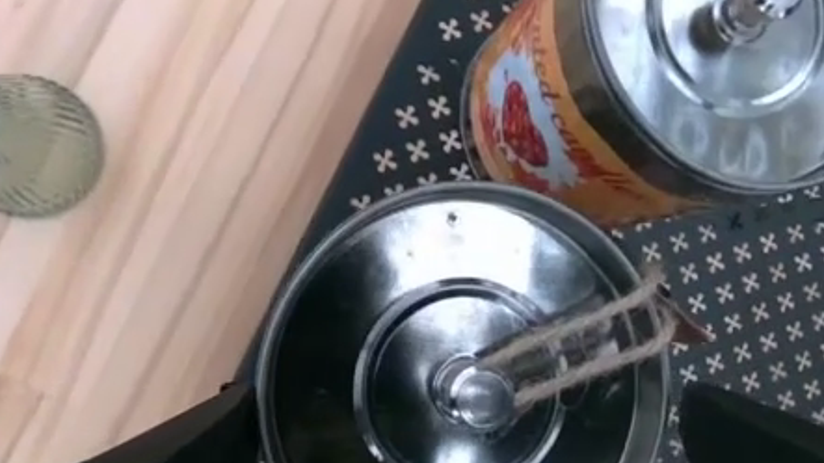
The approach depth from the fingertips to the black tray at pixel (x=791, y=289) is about 11.3 centimeters.
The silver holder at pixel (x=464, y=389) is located 0.7 centimeters from the end effector's fingertips.
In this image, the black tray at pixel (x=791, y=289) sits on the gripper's right.
